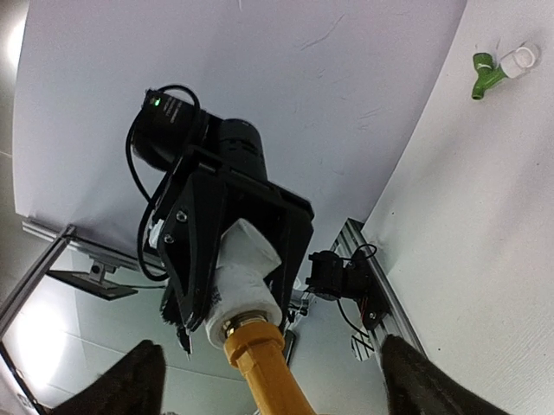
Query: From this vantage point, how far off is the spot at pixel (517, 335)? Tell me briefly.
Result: Estimated at 10.1 inches.
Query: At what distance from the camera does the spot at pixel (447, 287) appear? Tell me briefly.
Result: I'd estimate 15.9 inches.
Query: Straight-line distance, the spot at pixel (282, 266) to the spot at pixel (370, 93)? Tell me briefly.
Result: Around 21.5 inches, point to point.
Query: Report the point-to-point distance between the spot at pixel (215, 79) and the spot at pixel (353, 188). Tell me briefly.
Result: Looks like 15.7 inches.
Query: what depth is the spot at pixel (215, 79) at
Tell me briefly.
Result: 22.3 inches from the camera.
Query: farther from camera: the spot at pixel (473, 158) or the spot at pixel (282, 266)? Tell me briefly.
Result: Probably the spot at pixel (473, 158).
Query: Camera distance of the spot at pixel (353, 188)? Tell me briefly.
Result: It's 27.5 inches away.
